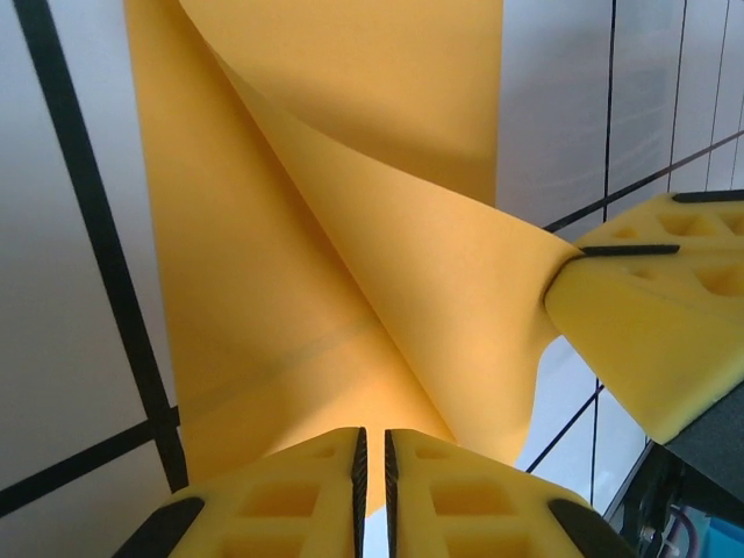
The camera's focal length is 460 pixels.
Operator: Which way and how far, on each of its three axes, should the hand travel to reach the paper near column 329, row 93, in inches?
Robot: Left by 0.4 inches, up by 2.6 inches, forward by 1.3 inches
